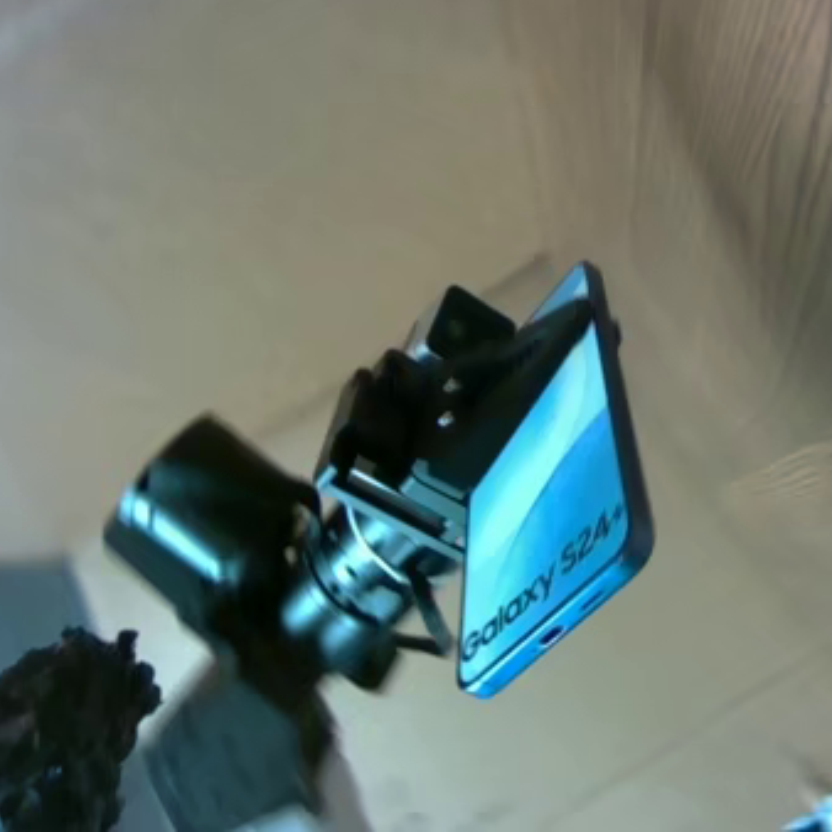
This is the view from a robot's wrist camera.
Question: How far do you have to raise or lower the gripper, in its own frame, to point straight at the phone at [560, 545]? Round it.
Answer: 0.05m down

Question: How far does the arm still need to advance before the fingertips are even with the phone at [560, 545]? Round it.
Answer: 0.10m

